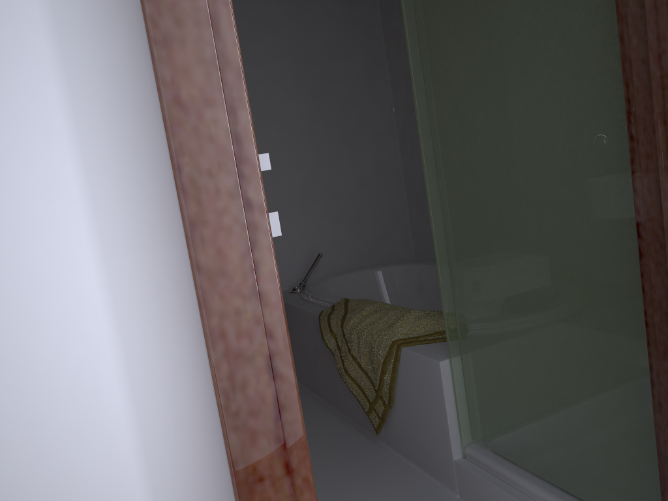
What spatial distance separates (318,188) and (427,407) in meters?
1.87

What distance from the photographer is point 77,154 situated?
0.54 metres

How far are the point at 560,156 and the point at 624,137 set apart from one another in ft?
0.54

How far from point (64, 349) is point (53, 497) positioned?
0.14 m

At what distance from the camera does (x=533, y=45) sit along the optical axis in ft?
4.23

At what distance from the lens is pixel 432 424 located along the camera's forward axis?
6.25ft

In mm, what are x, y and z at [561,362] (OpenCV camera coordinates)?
(552, 271, 1401)

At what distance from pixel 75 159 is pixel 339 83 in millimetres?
3144

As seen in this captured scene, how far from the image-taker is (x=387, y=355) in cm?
204

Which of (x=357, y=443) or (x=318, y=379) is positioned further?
(x=318, y=379)

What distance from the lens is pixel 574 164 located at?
1253 mm

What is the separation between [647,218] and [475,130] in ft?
1.98

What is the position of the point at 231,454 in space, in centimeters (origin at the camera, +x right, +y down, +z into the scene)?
(-10, 20, 56)

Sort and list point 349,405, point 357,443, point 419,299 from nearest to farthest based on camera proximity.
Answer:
point 357,443 → point 349,405 → point 419,299

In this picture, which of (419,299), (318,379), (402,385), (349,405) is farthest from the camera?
(419,299)

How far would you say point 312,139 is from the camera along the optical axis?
3476mm

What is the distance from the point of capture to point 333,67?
351cm

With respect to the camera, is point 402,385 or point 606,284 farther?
point 402,385

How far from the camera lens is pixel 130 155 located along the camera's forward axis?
56 cm

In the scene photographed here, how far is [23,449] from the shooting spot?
54 centimetres

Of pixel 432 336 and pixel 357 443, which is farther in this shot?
pixel 357 443

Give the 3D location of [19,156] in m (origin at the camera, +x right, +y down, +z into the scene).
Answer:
(-0.28, -0.08, 0.52)

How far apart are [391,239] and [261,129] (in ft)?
3.54
